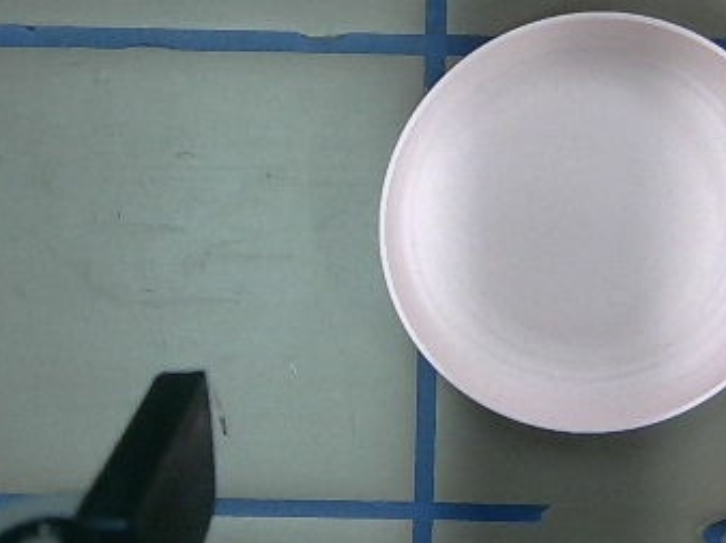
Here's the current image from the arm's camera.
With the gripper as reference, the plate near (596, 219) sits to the right.
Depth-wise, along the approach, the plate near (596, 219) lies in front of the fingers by 0.32 metres.
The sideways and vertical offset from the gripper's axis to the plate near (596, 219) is 0.06 metres right and 0.06 metres down.
